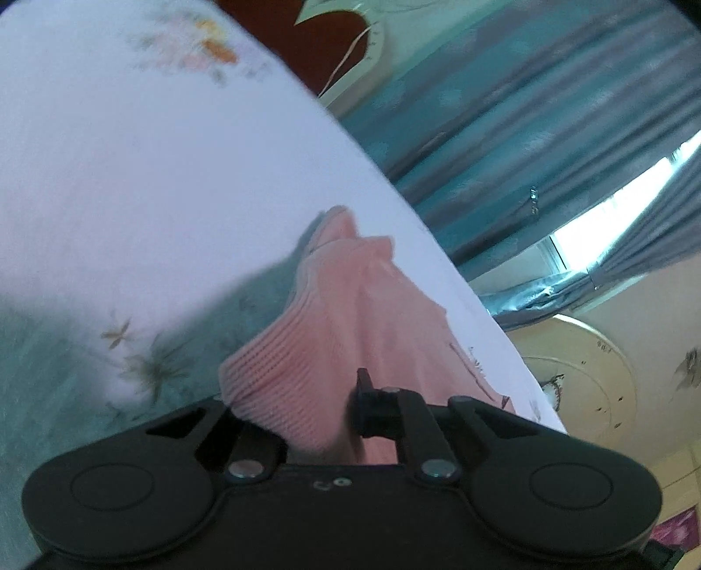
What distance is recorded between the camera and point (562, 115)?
0.88m

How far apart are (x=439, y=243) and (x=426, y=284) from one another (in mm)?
995

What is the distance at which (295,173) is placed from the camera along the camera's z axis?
0.27 metres

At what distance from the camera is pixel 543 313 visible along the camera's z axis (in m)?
1.26

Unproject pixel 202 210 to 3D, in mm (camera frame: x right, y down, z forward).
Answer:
(-79, -49, 170)

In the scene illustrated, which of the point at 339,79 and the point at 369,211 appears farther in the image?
the point at 339,79

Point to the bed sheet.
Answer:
(154, 167)

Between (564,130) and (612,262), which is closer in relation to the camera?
(564,130)

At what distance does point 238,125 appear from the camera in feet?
0.78

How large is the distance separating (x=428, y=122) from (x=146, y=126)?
3.729 feet

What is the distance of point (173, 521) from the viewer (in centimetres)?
4.1

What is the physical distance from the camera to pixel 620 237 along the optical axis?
3.275 feet

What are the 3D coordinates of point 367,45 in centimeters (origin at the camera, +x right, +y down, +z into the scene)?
(9.7, -97.0, 99.1)

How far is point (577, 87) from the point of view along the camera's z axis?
803 millimetres

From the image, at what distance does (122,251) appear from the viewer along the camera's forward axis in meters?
0.12

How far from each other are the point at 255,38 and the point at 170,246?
143.1cm

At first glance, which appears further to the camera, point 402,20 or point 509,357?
point 402,20

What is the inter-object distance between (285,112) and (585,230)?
54.48 inches
